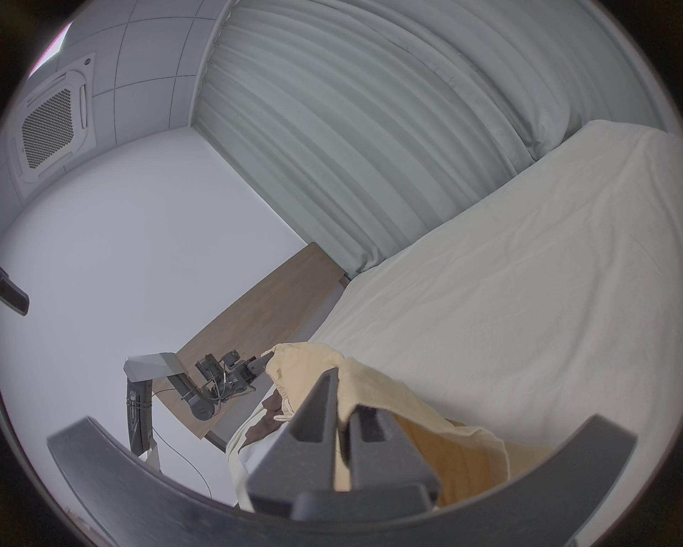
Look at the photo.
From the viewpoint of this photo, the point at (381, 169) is 1.002m away.
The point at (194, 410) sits 0.327m from the camera.
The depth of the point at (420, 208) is 1.032m.
